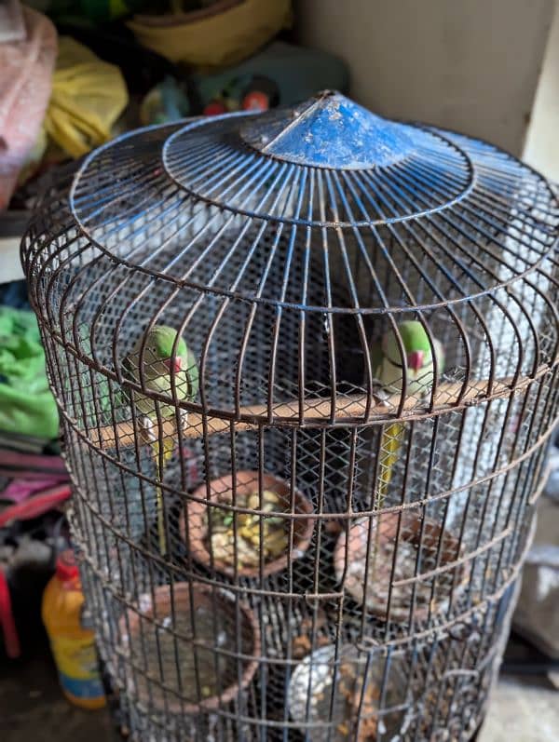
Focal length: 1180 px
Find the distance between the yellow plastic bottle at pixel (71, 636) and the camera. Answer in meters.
1.76 meters.
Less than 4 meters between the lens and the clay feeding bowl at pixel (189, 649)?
Yes.
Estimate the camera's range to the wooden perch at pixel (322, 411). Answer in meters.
1.31 meters.
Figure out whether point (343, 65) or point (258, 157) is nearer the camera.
Point (258, 157).
